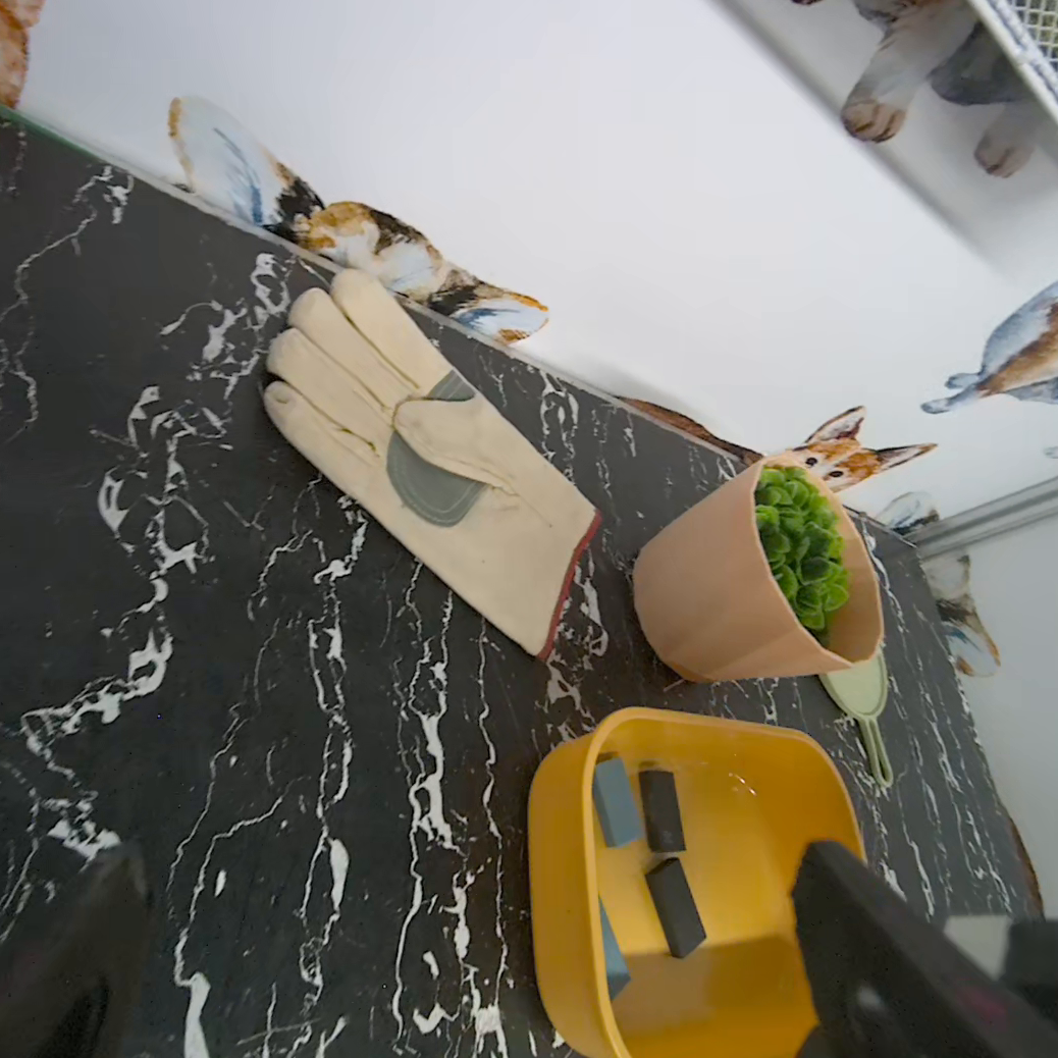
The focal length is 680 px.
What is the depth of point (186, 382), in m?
0.37
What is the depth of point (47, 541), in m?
0.30
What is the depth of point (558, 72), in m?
0.39
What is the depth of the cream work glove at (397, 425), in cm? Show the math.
Actual size ~ 24.2 cm
Endpoints: (289, 317), (565, 593)
Size in the image = sqrt((565 - 289)**2 + (593 - 317)**2) = 390 px
Distance = focal length * actual size / size in the image = 680 * 24.2 / 390 = 42.2 cm
